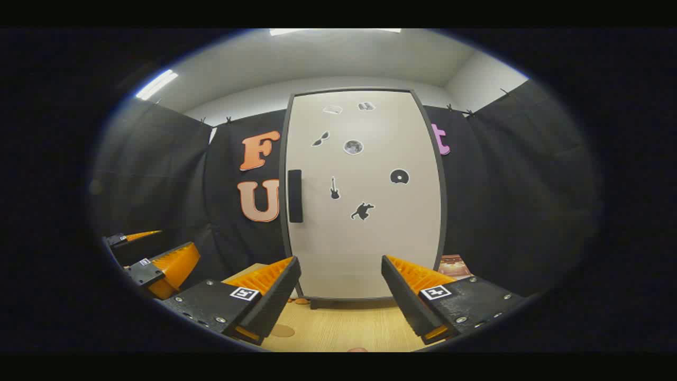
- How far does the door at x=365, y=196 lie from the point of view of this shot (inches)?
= 13.9
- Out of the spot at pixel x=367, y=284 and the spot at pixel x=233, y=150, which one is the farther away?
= spot at pixel x=233, y=150
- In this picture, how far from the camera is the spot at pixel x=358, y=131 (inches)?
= 13.6
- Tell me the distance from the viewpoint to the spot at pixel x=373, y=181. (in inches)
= 13.8
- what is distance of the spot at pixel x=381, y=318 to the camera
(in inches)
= 15.2
